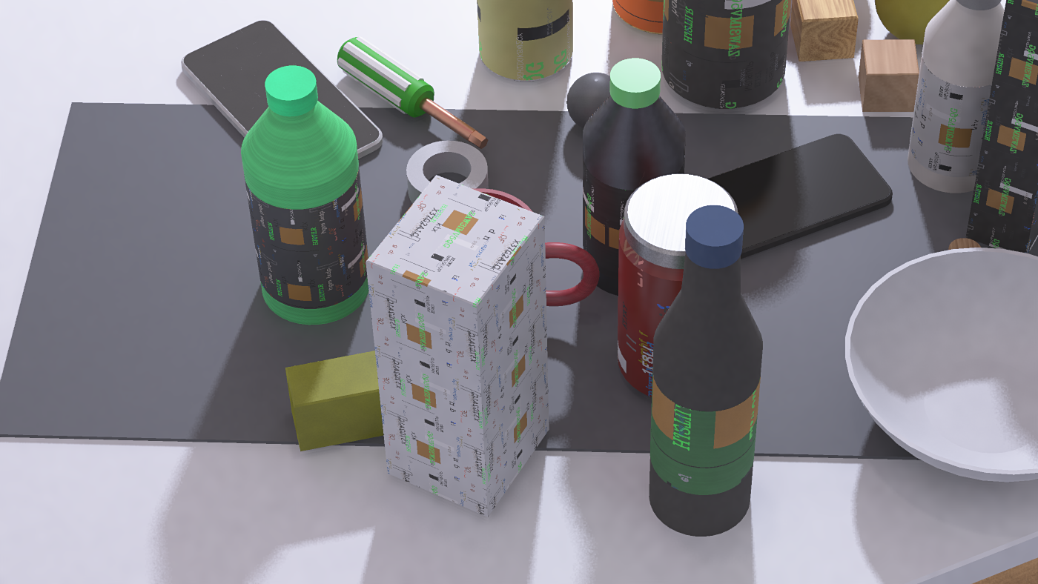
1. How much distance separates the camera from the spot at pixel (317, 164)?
141 centimetres
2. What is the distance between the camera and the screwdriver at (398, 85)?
161 centimetres
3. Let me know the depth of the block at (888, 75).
159 centimetres
